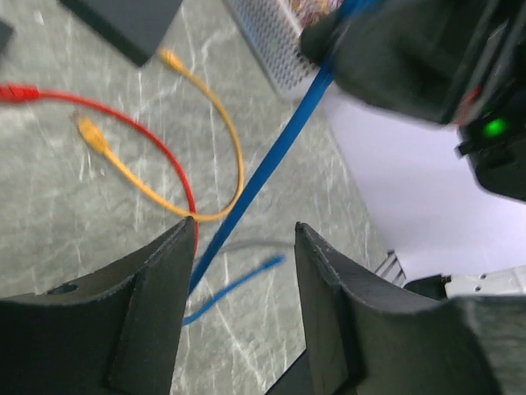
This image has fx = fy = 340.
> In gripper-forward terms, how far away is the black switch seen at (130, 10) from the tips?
0.307m
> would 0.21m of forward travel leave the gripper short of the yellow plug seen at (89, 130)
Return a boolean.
false
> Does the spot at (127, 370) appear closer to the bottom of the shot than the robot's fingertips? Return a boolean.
true
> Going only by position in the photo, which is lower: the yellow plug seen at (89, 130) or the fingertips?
the fingertips
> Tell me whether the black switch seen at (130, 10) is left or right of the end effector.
left
